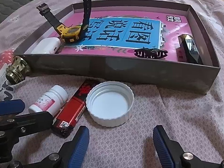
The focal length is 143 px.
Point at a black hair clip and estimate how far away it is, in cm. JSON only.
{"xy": [150, 52], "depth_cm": 16.8}
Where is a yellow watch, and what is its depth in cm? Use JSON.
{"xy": [69, 32], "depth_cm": 22.0}
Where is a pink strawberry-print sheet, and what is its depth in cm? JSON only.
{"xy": [210, 140], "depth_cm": 11.8}
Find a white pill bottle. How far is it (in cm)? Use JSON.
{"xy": [49, 101], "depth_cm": 13.8}
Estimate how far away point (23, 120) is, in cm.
9.9
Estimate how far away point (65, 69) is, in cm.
17.6
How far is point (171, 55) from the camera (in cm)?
18.4
